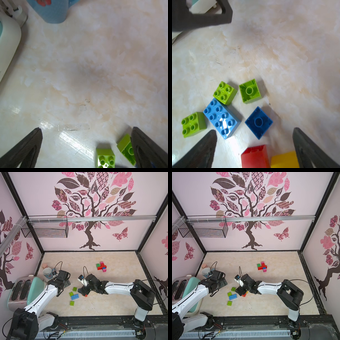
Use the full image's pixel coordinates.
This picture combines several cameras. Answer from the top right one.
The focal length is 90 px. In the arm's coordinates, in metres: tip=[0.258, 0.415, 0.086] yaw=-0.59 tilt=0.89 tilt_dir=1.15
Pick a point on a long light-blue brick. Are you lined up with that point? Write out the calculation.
Long light-blue brick: pixel (222, 117)
Going straight down, the gripper lands at: (261, 131)
Offset right in the picture ≈ -0.065 m
Offset up in the picture ≈ 0.018 m
Picture right, in the arm's axes = (cos(yaw), sin(yaw)) = (cos(-0.59), sin(-0.59)) = (0.831, -0.556)
Picture up, in the arm's axes = (-sin(yaw), cos(yaw)) = (0.556, 0.831)
Move = offset right × picture right + offset up × picture up = -0.065 × (0.831, -0.556) + 0.018 × (0.556, 0.831) = (-0.044, 0.051) m
Goal = tip + move = (0.258, 0.415) + (-0.044, 0.051) = (0.214, 0.466) m
Distance to move = √((-0.044)² + 0.051²) = 0.067 m
Lined up (within 0.02 m)? 0.067 ≥ 0.02, so no
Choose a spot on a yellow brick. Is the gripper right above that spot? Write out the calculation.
Yellow brick: pixel (284, 159)
Going straight down, the gripper lands at: (261, 131)
Offset right in the picture ≈ 0.030 m
Offset up in the picture ≈ -0.029 m
Picture right, in the arm's axes = (cos(yaw), sin(yaw)) = (cos(-0.59), sin(-0.59)) = (0.831, -0.556)
Picture up, in the arm's axes = (-sin(yaw), cos(yaw)) = (0.556, 0.831)
Move = offset right × picture right + offset up × picture up = 0.030 × (0.831, -0.556) + (-0.029) × (0.556, 0.831) = (0.009, -0.041) m
Goal = tip + move = (0.258, 0.415) + (0.009, -0.041) = (0.267, 0.374) m
Distance to move = √(0.009² + (-0.041)²) = 0.042 m
Lined up (within 0.02 m)? 0.042 ≥ 0.02, so no
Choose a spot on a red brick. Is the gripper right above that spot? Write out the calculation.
Red brick: pixel (254, 156)
Going straight down, the gripper lands at: (261, 131)
Offset right in the picture ≈ -0.009 m
Offset up in the picture ≈ -0.026 m
Picture right, in the arm's axes = (cos(yaw), sin(yaw)) = (cos(-0.59), sin(-0.59)) = (0.831, -0.556)
Picture up, in the arm's axes = (-sin(yaw), cos(yaw)) = (0.556, 0.831)
Move = offset right × picture right + offset up × picture up = -0.009 × (0.831, -0.556) + (-0.026) × (0.556, 0.831) = (-0.022, -0.017) m
Goal = tip + move = (0.258, 0.415) + (-0.022, -0.017) = (0.236, 0.398) m
Distance to move = √((-0.022)² + (-0.017)²) = 0.028 m
Lined up (within 0.02 m)? 0.028 ≥ 0.02, so no
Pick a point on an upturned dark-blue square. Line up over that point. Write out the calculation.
Upturned dark-blue square: pixel (259, 123)
Going straight down, the gripper lands at: (261, 131)
Offset right in the picture ≈ -0.004 m
Offset up in the picture ≈ 0.011 m
Picture right, in the arm's axes = (cos(yaw), sin(yaw)) = (cos(-0.59), sin(-0.59)) = (0.831, -0.556)
Picture up, in the arm's axes = (-sin(yaw), cos(yaw)) = (0.556, 0.831)
Move = offset right × picture right + offset up × picture up = -0.004 × (0.831, -0.556) + 0.011 × (0.556, 0.831) = (0.003, 0.011) m
Goal = tip + move = (0.258, 0.415) + (0.003, 0.011) = (0.261, 0.426) m
Distance to move = √(0.003² + 0.011²) = 0.011 m
Lined up before the move (within 0.02 m)? 0.011 < 0.02, so yes
